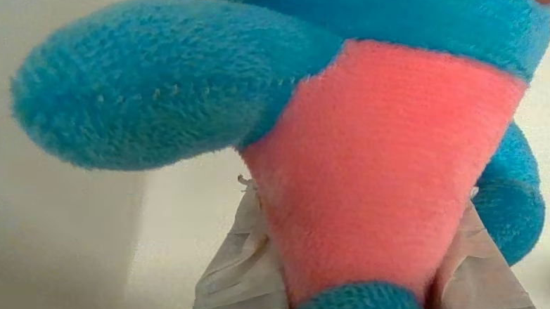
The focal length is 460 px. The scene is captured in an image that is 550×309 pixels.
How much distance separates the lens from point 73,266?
8.88 inches

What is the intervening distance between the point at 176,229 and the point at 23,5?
5.84 inches

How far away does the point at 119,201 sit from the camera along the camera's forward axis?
0.841 ft

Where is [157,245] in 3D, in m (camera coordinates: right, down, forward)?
(-0.070, 0.055, 0.278)

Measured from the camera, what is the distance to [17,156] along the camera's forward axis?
0.18 meters

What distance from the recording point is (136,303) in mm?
281

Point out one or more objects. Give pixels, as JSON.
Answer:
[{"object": "teal-blue bear", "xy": [378, 156]}]

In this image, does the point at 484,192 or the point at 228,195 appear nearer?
the point at 484,192

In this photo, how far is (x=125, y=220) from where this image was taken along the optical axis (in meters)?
0.27

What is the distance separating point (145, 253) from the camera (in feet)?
0.91

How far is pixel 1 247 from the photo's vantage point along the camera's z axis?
7.20 inches

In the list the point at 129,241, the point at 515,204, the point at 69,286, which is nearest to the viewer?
the point at 515,204

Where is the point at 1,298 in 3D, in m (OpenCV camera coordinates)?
(-0.106, 0.057, 0.182)

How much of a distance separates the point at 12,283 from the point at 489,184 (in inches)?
7.21

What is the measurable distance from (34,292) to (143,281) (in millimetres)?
75

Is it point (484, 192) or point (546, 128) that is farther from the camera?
point (546, 128)

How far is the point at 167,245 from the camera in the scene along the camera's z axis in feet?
0.91

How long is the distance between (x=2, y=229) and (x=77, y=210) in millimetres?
43
